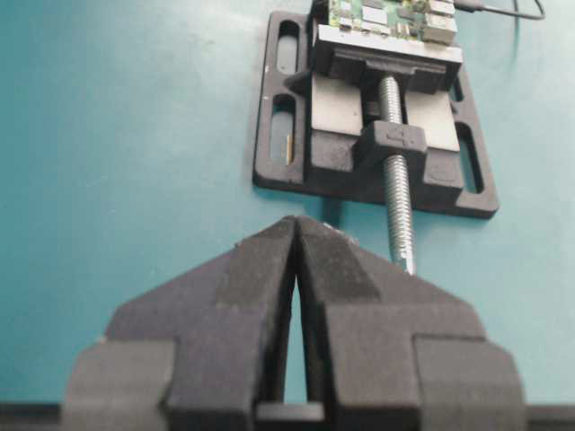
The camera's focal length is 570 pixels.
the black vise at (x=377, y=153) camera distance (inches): 13.3
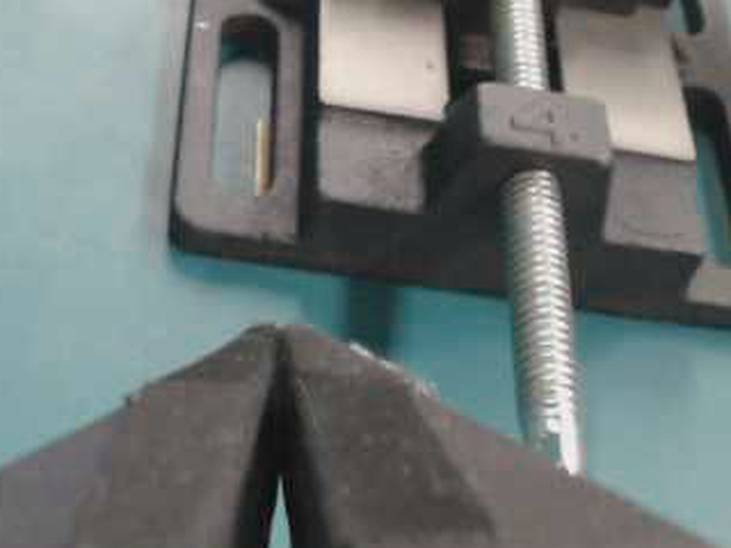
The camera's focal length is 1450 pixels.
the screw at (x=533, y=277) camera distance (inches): 12.8
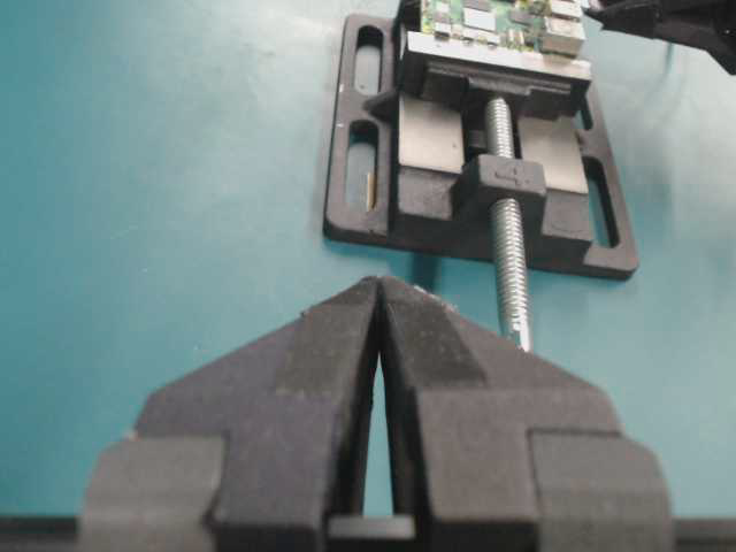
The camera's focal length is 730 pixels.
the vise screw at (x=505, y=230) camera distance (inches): 12.9
